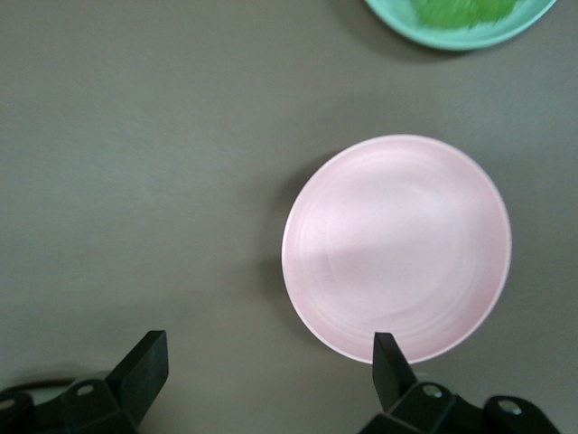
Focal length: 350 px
How far laterally do the gripper fingers have to travel to be aligned with the pink plate at x=398, y=240, in centimetres?
=> right 10.9
How far to the left or right of where the gripper is pointing is the blue plate at x=474, y=36, in centimetres?
=> right 16.9
how far till the fingertips are even with the pink plate at x=398, y=240
I need it in centimetres. Digits only.
=> 16.3
How far in front of the end effector tip, along its axis, is the blue plate at x=474, y=36, in centimetres? Digits only.
=> 15.6
